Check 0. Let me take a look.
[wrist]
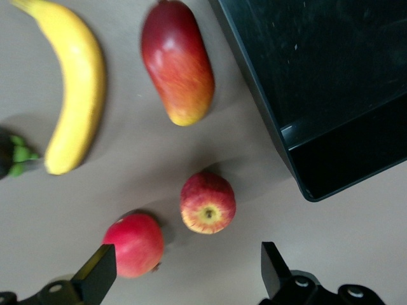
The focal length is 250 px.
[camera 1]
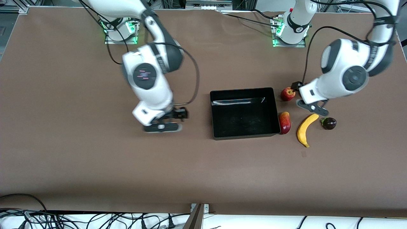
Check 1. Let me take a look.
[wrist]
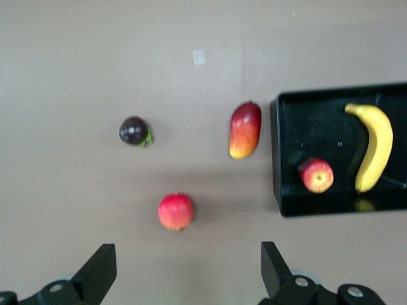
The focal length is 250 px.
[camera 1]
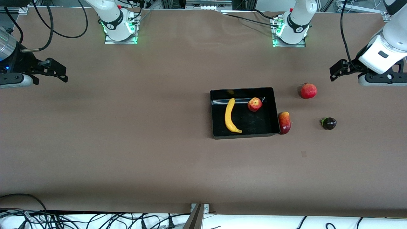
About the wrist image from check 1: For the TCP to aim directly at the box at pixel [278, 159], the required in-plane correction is 15 cm right and 3 cm up.
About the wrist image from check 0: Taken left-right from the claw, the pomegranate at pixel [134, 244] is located 8 cm left.
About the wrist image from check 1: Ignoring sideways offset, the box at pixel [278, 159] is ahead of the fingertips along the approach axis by 31 cm.
